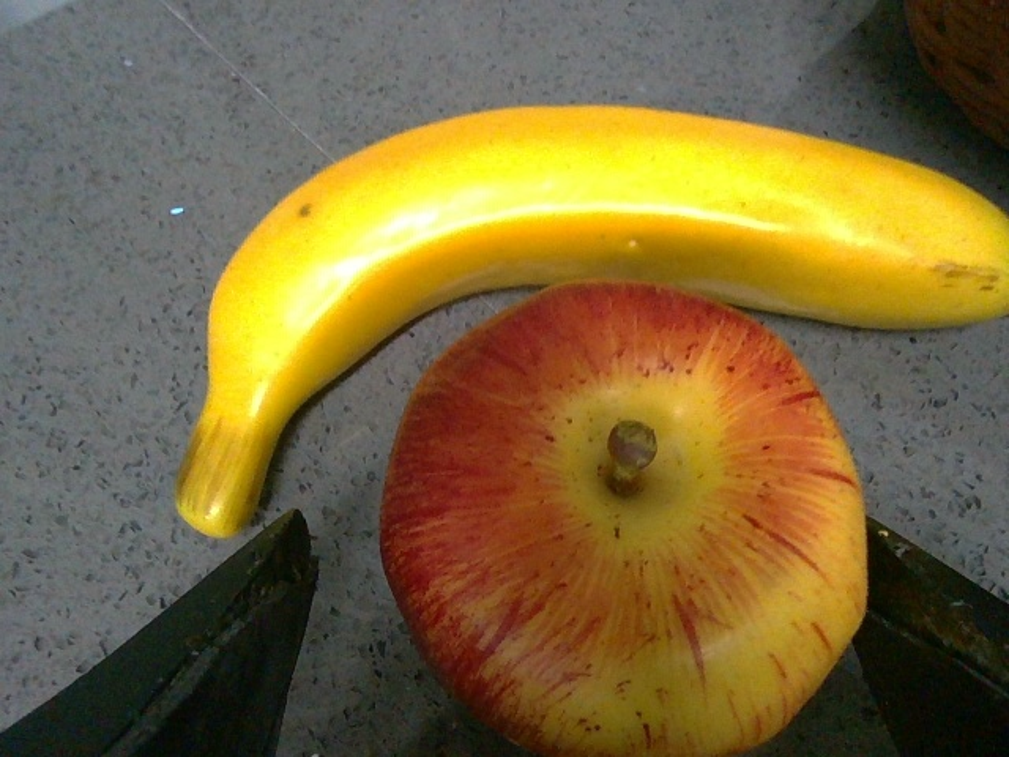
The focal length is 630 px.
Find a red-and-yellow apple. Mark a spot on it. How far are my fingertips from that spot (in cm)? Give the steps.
Where the fingertips would meet: pixel (559, 520), depth ~ 10.2 cm
Red-and-yellow apple: pixel (631, 538), depth ~ 7.4 cm
Ahead = object depth - fingertip depth = 7.4 - 10.2 = -2.8 cm
Right of the fingertips ~ 0.6 cm
Down from the fingertips ~ -0.4 cm
Distance = sqrt(ahead**2 + right**2 + down**2) = sqrt((-2.8)**2 + 0.6**2 + (-0.4)**2) = 2.9 cm
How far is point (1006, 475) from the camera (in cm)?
13.9
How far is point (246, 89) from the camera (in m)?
0.213
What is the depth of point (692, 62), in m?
0.205
